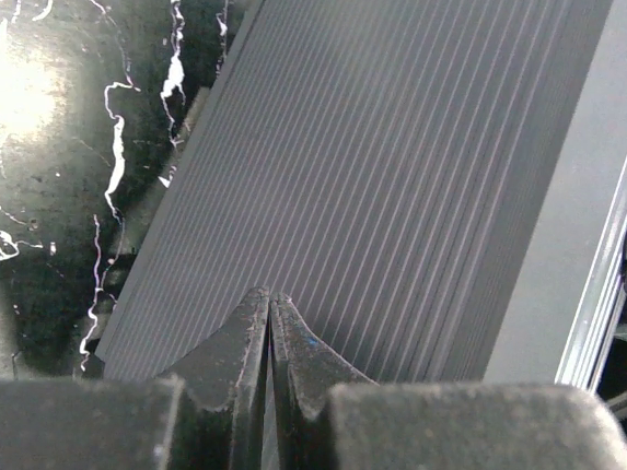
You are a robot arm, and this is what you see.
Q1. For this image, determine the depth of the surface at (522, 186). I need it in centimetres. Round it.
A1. About 12cm.

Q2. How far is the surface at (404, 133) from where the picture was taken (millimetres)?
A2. About 147mm.

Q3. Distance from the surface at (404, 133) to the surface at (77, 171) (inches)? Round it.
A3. About 8in.

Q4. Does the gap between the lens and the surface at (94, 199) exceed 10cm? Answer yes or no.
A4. Yes.

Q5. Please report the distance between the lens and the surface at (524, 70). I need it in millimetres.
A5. About 131mm.

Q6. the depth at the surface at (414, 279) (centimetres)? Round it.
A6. About 13cm.

